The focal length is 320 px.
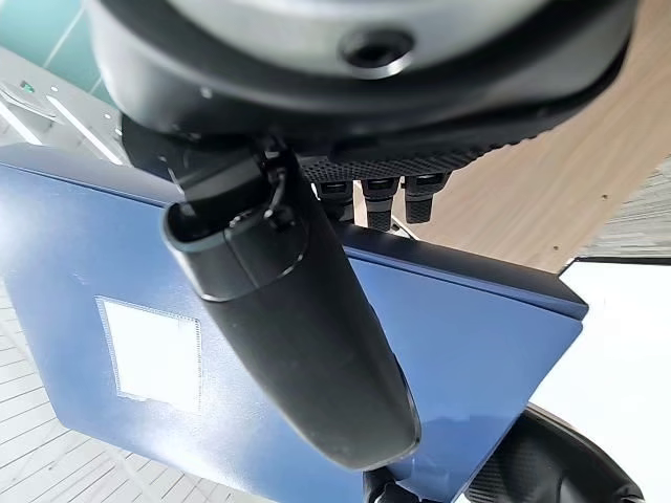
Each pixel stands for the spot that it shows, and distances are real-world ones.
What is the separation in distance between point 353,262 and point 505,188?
36.0cm

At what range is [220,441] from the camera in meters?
0.222

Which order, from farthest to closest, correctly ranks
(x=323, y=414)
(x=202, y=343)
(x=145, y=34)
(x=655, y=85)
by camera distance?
1. (x=655, y=85)
2. (x=202, y=343)
3. (x=323, y=414)
4. (x=145, y=34)

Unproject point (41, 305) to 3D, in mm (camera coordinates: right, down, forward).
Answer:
(-169, 26, 184)

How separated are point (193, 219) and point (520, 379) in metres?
0.145

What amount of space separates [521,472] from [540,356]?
0.304 ft

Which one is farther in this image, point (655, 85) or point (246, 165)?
point (655, 85)

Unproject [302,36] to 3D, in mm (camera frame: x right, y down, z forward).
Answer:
(-4, -30, 42)

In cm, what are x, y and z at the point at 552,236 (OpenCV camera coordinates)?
(29.3, -3.3, 42.6)

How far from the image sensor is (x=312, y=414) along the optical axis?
73 millimetres

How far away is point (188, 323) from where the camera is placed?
0.559ft

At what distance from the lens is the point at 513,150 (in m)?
0.392

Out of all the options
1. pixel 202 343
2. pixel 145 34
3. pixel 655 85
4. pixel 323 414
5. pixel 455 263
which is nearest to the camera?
pixel 145 34

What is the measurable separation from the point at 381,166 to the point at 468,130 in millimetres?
23

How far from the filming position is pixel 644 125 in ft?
1.297

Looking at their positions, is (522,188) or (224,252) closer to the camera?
(224,252)

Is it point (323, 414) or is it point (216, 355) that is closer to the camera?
point (323, 414)

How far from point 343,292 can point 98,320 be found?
0.184 m

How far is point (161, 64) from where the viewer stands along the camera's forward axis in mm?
49

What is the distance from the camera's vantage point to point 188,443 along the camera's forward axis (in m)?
0.235

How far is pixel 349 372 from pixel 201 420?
192 mm

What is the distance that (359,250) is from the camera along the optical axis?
0.128m

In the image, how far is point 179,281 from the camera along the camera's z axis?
0.157m
